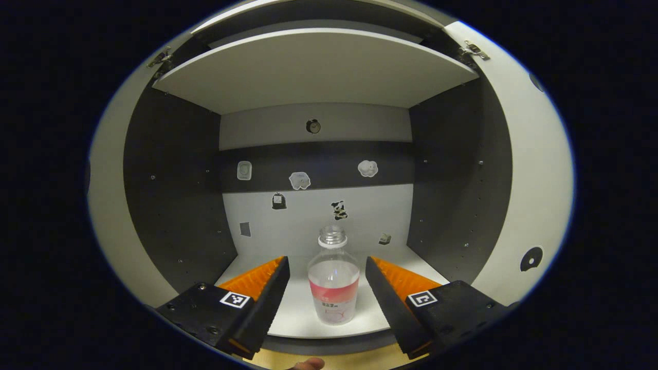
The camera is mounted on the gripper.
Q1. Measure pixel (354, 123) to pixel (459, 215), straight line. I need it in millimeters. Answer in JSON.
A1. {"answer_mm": 310}

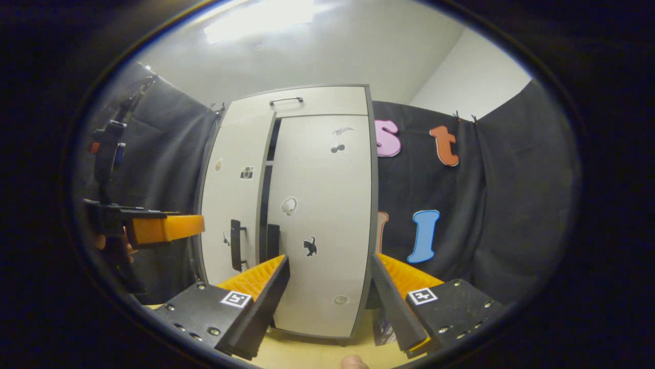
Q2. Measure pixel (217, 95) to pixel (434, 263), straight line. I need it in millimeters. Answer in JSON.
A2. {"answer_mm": 2630}

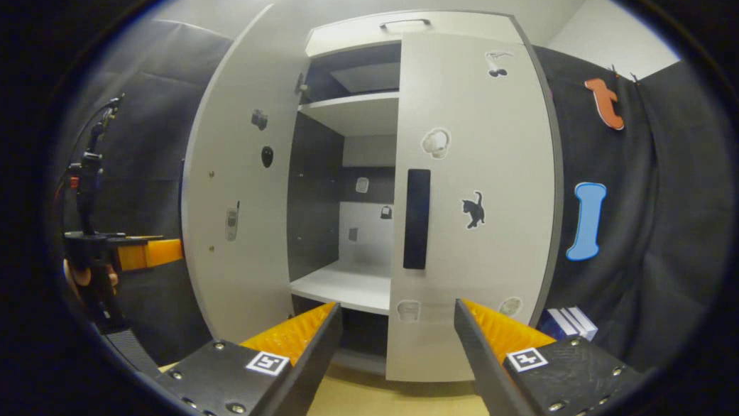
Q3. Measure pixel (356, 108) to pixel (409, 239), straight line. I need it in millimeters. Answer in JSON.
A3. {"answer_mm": 335}

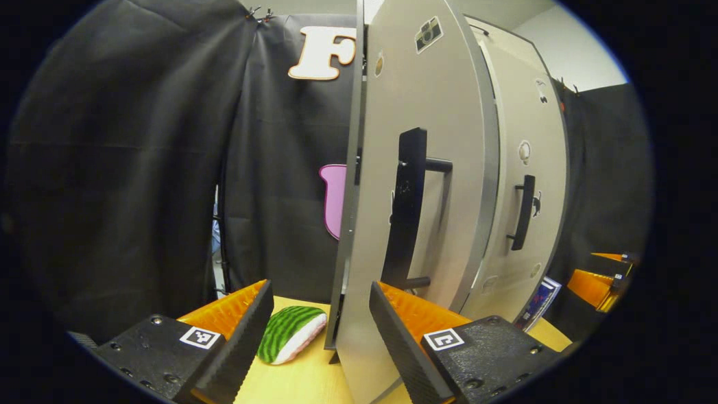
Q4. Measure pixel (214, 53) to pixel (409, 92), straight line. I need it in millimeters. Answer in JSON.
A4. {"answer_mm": 638}

